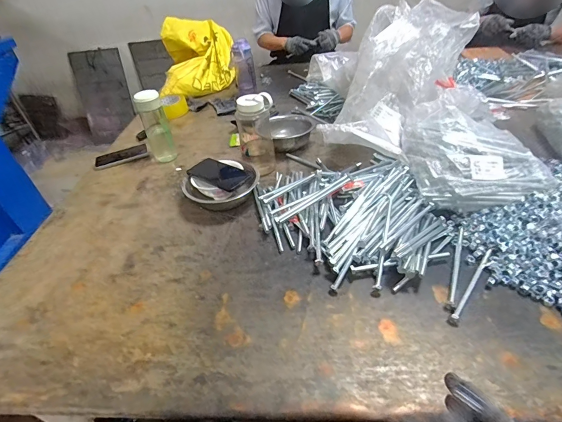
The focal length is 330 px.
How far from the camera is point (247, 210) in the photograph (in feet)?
2.592

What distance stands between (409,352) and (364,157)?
567mm

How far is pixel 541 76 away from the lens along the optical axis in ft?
3.936

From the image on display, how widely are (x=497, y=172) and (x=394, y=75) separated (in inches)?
15.38

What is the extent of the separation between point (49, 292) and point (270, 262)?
0.443 metres

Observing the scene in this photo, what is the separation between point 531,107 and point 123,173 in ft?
4.296

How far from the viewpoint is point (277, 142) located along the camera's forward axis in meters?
0.953

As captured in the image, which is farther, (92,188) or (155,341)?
(92,188)

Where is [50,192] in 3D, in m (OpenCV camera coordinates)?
(-1.486, -0.121, 2.113)

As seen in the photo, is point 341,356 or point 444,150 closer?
point 341,356

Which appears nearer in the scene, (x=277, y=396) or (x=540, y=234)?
(x=277, y=396)

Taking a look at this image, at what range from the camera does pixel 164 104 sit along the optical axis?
125.8cm

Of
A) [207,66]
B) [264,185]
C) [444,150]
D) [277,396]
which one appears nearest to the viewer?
[277,396]

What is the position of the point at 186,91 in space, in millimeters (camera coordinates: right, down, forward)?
(-396, -504, 1377)

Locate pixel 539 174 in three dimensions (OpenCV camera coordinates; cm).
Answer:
(52.2, -7.3, 66.2)

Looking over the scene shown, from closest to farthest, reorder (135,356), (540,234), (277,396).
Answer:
(277,396) < (135,356) < (540,234)

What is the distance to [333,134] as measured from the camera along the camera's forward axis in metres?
0.838

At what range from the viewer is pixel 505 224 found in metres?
0.640

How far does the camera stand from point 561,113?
2.767 feet

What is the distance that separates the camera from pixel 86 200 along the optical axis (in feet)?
2.934

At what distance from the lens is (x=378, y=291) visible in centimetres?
58.5

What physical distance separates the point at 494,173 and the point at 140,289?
0.750 m

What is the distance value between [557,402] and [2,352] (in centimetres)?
84.9
